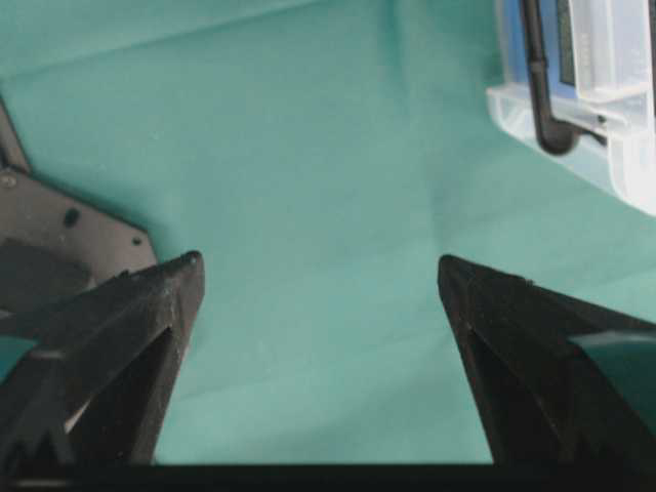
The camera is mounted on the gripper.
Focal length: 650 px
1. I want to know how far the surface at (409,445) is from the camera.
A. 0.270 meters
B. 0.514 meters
B
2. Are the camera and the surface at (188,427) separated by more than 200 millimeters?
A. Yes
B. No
A
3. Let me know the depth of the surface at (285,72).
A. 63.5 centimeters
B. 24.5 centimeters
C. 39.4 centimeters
C
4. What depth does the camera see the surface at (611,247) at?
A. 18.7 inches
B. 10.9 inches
A
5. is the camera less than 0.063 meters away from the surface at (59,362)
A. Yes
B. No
B
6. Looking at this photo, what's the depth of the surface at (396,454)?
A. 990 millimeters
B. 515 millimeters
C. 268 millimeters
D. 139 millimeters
B
